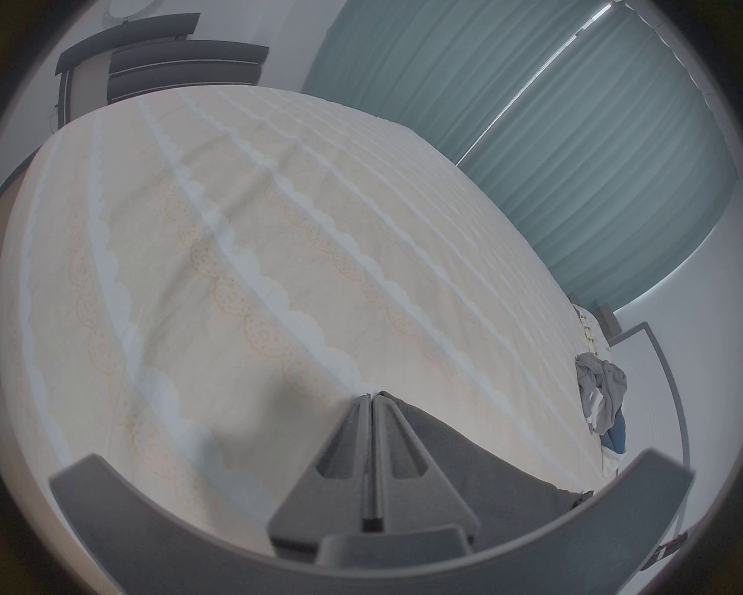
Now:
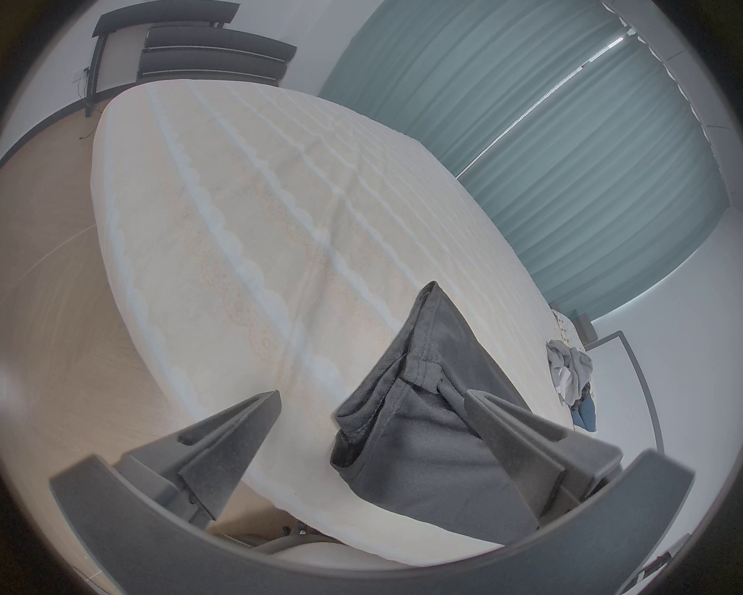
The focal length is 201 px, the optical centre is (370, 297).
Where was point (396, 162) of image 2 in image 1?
[367, 147]
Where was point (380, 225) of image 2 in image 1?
[292, 265]
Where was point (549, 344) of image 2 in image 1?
[579, 361]
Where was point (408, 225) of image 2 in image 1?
[364, 246]
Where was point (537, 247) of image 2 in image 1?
[551, 236]
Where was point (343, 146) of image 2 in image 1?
[272, 134]
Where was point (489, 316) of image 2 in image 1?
[512, 377]
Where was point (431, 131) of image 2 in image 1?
[423, 117]
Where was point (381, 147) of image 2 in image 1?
[347, 131]
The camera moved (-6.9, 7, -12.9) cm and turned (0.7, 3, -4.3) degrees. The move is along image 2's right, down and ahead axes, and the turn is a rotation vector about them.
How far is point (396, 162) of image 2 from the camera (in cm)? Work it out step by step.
Match in image 1: (367, 147)
Lens distortion: too large to triangulate
Depth by eye ≈ 44.8 cm
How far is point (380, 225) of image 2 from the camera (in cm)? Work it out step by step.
Match in image 1: (292, 265)
Lens distortion: small
Without the rotation = (292, 265) rotated by (-0.7, -3, 4.3) degrees = (282, 261)
Disparity in x = 282 - 380 = -98 px
Pixels from centre = 282 - 370 = -88 px
Depth = (focal length × move right - pixels from centre × move ahead) / disparity = (201 × (-6.9) - (-88) × (-12.9)) / (-98) = (-1386.9 - 1135.2) / (-98) = -2522.1 / (-98) = 25.7 cm
